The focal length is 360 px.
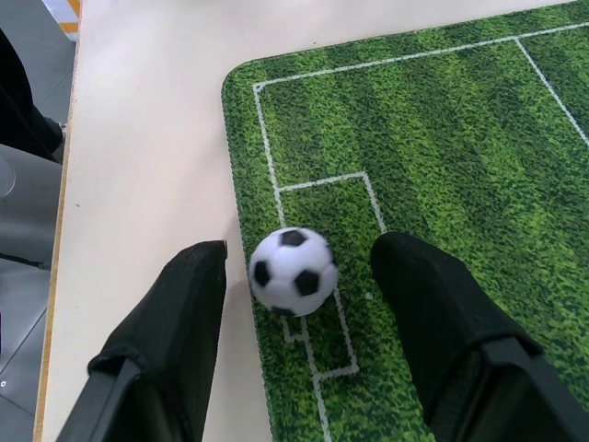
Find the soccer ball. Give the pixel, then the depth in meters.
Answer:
[294, 271], 0.086 meters

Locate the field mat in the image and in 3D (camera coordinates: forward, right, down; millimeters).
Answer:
(433, 129), at (128, 51, -32)

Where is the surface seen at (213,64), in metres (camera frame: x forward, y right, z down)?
(0.146, -0.031, -0.062)

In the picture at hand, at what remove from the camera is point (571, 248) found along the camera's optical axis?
0.107m

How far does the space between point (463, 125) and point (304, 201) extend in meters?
0.064

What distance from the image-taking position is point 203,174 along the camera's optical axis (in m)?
0.124

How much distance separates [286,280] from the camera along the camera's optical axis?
86 millimetres

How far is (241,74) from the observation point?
141mm

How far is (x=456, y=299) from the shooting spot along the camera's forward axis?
2.51 inches

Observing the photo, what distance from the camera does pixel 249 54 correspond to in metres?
0.148

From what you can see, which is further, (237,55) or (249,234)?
(237,55)

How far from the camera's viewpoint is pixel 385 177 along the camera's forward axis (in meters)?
0.120

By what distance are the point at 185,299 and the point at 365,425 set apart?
0.057 meters

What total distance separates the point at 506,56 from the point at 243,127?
107 mm

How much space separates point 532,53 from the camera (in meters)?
0.141

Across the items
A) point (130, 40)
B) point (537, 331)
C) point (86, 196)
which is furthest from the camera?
point (130, 40)

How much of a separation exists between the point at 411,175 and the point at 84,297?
11.0 cm

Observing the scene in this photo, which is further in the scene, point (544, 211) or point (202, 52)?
point (202, 52)

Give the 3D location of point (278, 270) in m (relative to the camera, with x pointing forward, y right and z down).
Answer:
(0.086, -0.003, 0.012)
